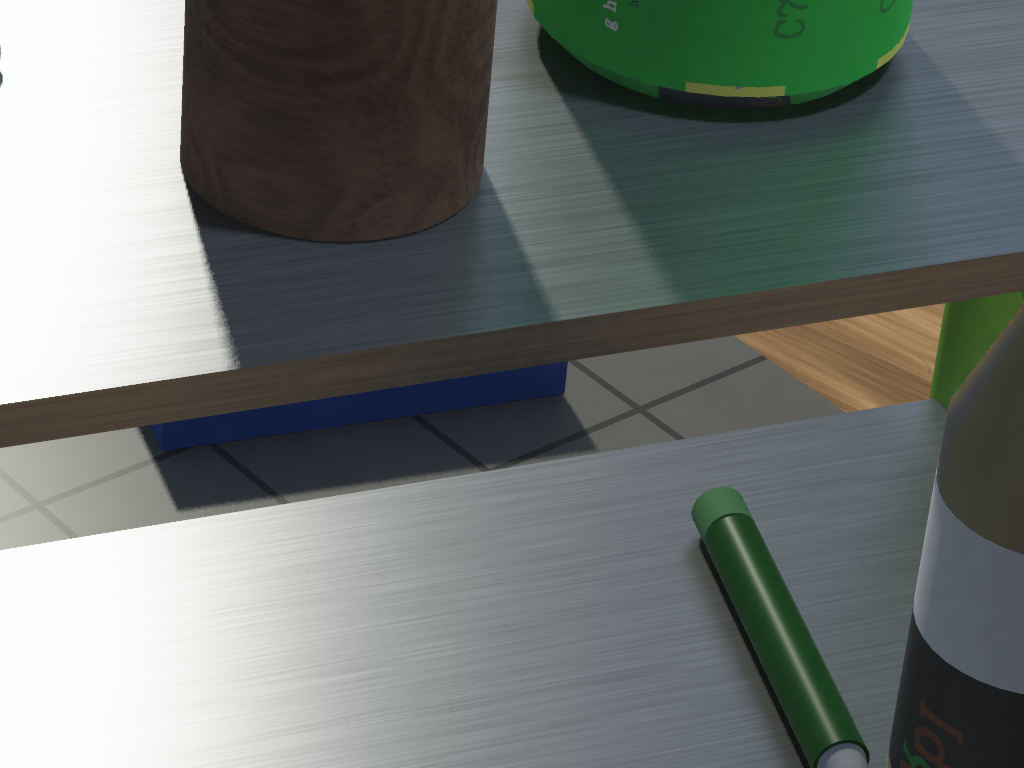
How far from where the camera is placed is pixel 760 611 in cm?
86.9

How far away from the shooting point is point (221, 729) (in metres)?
0.837

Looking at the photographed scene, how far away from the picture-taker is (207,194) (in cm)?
66.4

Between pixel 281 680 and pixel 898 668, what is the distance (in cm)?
14.2

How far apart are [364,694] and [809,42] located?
8.71 inches

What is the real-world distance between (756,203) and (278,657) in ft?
0.736

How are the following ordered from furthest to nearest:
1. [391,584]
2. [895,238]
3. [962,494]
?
1. [391,584]
2. [962,494]
3. [895,238]

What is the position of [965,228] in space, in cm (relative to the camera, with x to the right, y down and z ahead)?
(8.1, -2.8, 67.9)

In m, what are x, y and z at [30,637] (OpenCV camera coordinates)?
(-0.109, 0.057, 0.859)

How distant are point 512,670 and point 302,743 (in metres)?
0.055

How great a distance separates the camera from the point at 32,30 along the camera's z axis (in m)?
0.712

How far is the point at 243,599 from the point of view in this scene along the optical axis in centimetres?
87.6

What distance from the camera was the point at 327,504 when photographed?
2.985 ft

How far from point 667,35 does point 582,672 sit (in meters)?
0.213

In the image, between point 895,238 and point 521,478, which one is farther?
point 521,478

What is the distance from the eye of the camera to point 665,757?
84.1 centimetres

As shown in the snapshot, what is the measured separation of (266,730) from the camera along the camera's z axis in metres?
0.838

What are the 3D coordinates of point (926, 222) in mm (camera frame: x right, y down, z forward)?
(74, -29, 679)

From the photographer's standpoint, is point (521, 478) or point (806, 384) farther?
point (806, 384)

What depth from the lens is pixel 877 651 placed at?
2.883 feet

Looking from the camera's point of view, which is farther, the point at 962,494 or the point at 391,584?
the point at 391,584

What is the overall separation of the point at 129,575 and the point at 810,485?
17.1cm

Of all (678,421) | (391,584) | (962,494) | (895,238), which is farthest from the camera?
(678,421)
